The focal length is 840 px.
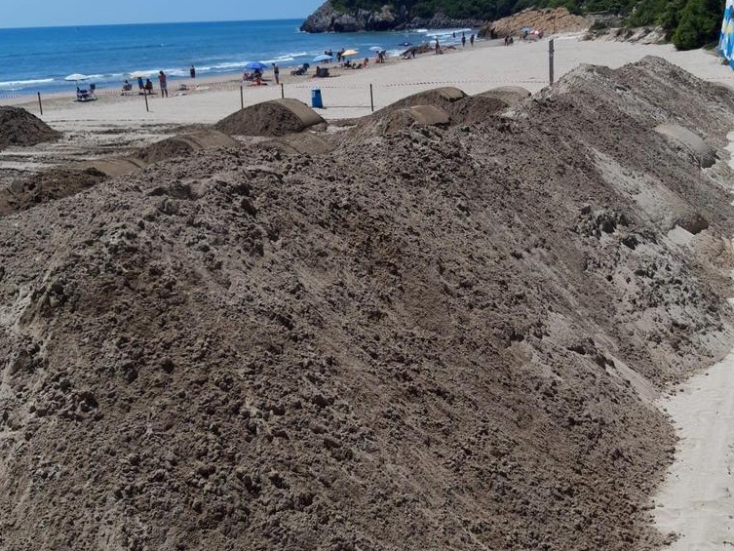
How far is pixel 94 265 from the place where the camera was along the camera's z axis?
22.8 feet

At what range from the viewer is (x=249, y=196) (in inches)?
332

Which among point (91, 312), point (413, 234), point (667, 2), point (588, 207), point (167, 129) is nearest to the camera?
point (91, 312)

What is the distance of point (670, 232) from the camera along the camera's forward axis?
1375 cm

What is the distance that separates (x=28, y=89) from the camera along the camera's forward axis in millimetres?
58401

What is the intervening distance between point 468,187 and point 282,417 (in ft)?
18.0

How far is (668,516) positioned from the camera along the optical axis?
7.34 metres

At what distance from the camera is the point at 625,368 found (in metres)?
9.55

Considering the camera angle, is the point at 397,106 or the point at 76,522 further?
the point at 397,106

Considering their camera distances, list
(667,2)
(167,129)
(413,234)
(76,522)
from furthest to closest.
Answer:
(667,2) → (167,129) → (413,234) → (76,522)

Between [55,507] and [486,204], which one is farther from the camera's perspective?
[486,204]

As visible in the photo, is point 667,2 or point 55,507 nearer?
point 55,507

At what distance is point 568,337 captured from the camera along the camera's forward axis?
920 centimetres

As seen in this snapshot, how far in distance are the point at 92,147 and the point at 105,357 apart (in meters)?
20.3

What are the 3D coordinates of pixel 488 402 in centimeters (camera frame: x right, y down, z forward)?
(111, 115, 764)

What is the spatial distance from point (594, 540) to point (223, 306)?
3547 millimetres

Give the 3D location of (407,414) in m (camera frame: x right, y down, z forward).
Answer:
(0.34, 1.16, 7.01)

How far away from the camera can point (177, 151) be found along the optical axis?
18.7 metres

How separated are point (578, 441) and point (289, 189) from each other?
12.8 ft

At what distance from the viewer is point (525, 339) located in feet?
28.6

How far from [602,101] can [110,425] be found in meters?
15.2

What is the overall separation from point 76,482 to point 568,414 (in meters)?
4.51

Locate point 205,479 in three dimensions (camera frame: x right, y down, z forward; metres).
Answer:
(-1.11, 1.40, 5.82)
